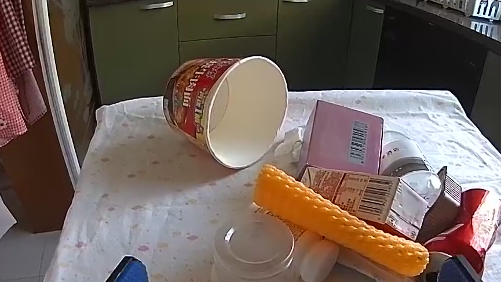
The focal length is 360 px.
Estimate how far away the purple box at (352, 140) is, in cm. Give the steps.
True span ≈ 8.3 cm
Edge pixels: (303, 136), (381, 143)
Apparent span = √((381 - 303)² + (143 - 136)²) = 78 px
Depth = focal length × true span / apparent span = 360 × 8.3 / 78 = 38.3 cm
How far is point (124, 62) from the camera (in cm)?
144.1
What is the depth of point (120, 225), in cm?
33.5
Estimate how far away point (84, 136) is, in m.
1.246
